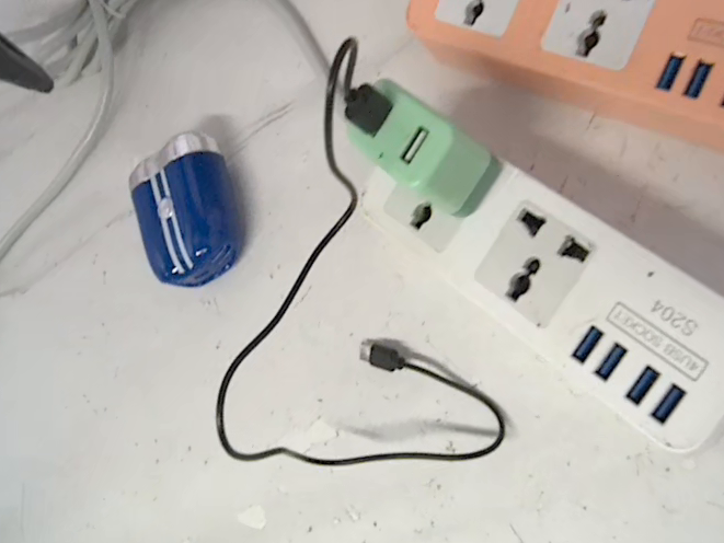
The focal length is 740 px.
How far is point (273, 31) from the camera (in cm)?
40.3
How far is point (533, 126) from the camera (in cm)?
31.4
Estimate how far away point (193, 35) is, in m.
0.438
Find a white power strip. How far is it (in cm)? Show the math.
Location: (652, 345)
Endpoints: (522, 338), (601, 223)
Span in the image = sqrt((601 - 522)^2 + (338 - 223)^2) = 140 px
Physical span ≈ 4.8 cm
Distance = focal length * physical span / span in the image = 740 * 4.8 / 140 = 25.4 cm
